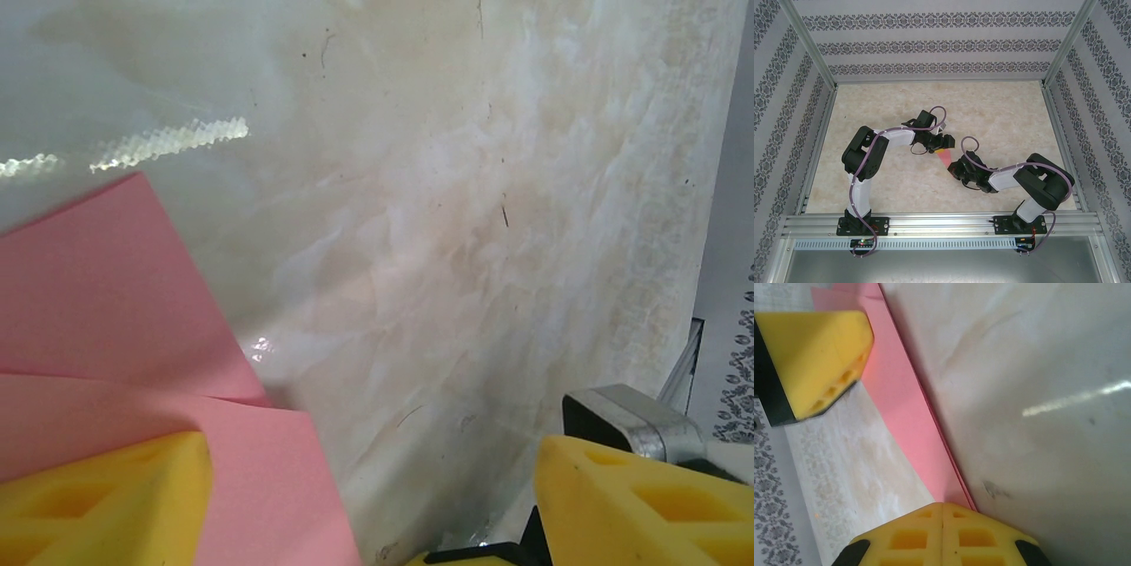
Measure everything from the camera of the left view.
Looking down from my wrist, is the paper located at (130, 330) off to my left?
yes
